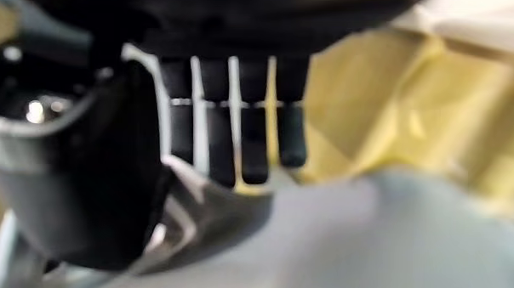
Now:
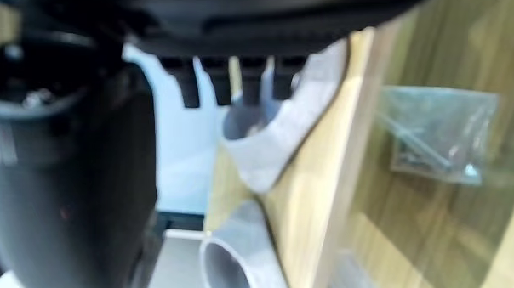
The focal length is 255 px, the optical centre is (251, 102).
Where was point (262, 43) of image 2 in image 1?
on the gripper
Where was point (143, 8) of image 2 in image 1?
on the gripper
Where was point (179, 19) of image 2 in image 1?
on the gripper
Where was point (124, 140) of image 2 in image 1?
on the gripper
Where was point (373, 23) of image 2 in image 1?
on the gripper
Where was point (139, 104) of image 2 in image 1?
on the gripper
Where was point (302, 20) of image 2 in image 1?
on the gripper
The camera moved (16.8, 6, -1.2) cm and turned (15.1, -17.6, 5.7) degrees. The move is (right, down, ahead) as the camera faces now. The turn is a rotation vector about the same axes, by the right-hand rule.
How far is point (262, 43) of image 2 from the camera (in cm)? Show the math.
Same point in image 1: it moves with the camera, so can't triangulate
Estimated depth ~ 7.3 cm
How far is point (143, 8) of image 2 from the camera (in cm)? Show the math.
Same point in image 1: it moves with the camera, so can't triangulate
Estimated depth ~ 5.6 cm
